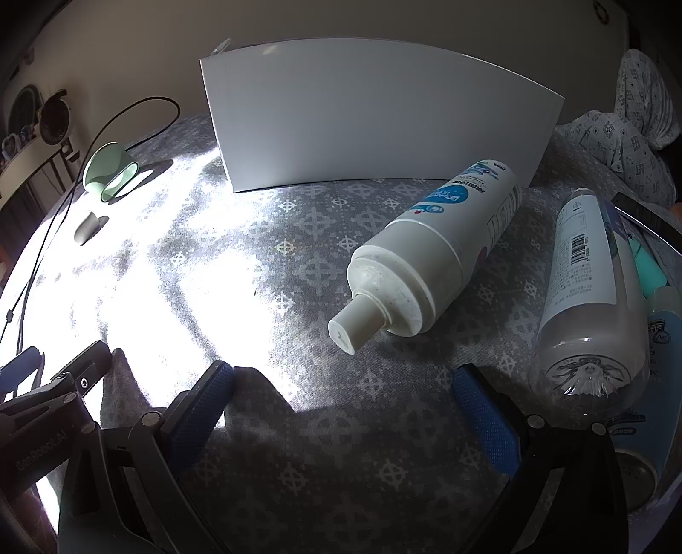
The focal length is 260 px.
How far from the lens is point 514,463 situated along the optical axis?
0.171 feet

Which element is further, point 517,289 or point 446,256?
point 517,289

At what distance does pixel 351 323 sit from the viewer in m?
0.098

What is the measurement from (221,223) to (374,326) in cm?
13.4

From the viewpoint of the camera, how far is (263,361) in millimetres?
122

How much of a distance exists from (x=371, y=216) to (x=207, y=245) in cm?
11.2

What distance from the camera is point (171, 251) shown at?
161 mm

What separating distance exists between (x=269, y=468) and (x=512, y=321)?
150 millimetres

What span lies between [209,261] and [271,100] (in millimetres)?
110

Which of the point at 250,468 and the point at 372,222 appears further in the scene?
the point at 372,222

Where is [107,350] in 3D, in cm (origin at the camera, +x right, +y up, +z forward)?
(-13.8, -3.3, 12.0)

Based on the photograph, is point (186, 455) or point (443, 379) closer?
point (186, 455)

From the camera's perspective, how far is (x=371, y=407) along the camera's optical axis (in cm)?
11.1

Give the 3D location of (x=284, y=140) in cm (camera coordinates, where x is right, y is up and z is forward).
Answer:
(-3.0, 10.6, 15.6)

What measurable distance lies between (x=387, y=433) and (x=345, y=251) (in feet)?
0.336

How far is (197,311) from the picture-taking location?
0.447 feet

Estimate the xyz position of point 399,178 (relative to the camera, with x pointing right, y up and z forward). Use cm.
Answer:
(5.7, 9.5, 19.2)

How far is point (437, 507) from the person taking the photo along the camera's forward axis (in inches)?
3.23

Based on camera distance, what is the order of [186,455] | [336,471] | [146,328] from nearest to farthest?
[186,455], [336,471], [146,328]

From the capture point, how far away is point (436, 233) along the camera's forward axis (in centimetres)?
10.1

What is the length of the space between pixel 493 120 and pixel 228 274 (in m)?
0.221

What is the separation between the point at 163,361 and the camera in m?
0.121

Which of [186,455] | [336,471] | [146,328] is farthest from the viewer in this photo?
[146,328]
